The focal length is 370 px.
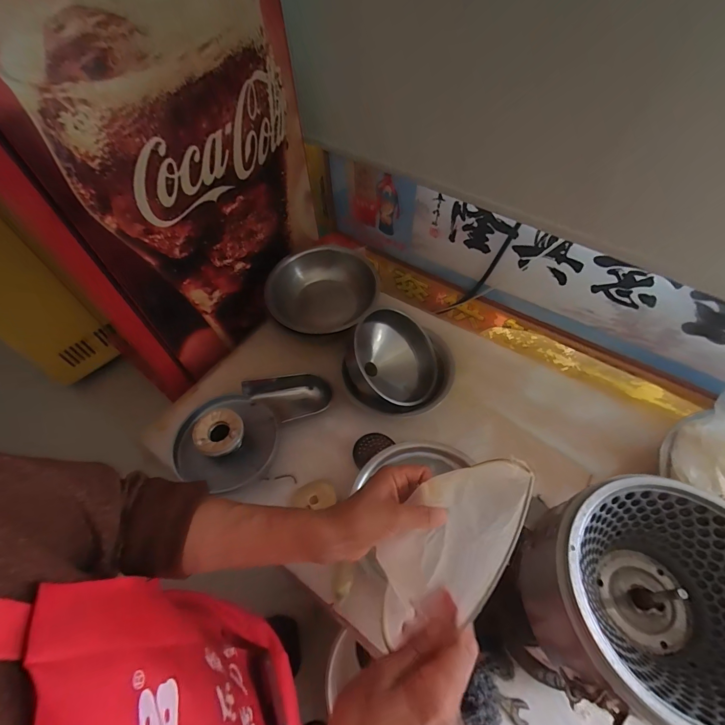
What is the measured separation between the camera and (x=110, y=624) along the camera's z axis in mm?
237

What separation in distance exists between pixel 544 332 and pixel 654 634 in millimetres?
729

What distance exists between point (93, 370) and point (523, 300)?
1.660m

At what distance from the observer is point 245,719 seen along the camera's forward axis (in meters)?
0.332

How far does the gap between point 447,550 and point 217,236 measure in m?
0.844

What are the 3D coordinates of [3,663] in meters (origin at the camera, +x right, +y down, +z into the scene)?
(-0.177, 0.148, 0.182)

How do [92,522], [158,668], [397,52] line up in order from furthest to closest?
[397,52], [92,522], [158,668]

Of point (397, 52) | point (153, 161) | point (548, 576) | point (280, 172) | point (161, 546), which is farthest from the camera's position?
point (280, 172)

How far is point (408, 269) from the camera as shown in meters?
1.160

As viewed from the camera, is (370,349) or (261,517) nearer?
(261,517)

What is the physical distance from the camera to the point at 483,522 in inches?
12.99

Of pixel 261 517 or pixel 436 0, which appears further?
pixel 436 0

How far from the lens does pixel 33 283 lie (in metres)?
1.371

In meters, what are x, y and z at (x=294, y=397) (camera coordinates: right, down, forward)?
(-0.177, 0.093, 0.961)

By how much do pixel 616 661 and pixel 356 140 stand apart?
1217mm

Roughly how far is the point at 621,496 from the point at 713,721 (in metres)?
0.193

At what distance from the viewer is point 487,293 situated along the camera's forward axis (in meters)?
1.024

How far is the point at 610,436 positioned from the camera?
0.905 meters

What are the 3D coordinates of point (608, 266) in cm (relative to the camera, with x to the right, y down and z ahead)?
(53.9, -21.0, 80.7)

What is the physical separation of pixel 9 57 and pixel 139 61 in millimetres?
178

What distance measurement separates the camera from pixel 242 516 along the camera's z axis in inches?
13.69

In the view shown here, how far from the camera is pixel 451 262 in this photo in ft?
3.387

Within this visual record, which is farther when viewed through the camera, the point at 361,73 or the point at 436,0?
the point at 361,73
